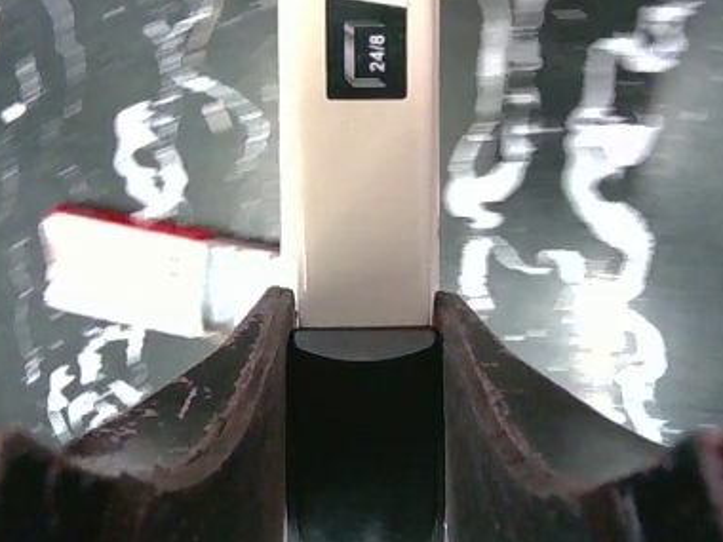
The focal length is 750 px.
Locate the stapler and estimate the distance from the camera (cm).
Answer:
[366, 77], 12.4 cm

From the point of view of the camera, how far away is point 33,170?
0.996ft

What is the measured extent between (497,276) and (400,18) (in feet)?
0.496

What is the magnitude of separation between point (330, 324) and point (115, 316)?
186 millimetres

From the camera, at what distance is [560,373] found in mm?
265

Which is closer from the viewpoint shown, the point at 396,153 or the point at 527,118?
the point at 396,153

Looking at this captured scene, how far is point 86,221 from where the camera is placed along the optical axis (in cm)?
29.3

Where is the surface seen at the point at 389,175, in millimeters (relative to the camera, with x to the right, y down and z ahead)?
(5, -17, 130)

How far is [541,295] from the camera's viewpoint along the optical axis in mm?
258

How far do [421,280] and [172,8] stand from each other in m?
0.178

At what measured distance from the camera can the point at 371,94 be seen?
125mm

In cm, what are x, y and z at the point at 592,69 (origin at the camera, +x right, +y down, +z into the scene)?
(7.3, -6.3, 22.9)

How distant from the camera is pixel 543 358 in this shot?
0.869 feet

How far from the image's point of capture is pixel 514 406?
0.295 feet

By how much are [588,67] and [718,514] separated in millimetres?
211

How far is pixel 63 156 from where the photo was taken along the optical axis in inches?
11.70

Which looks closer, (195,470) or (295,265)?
(195,470)

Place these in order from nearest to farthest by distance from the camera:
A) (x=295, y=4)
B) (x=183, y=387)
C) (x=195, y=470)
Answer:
(x=195, y=470), (x=183, y=387), (x=295, y=4)
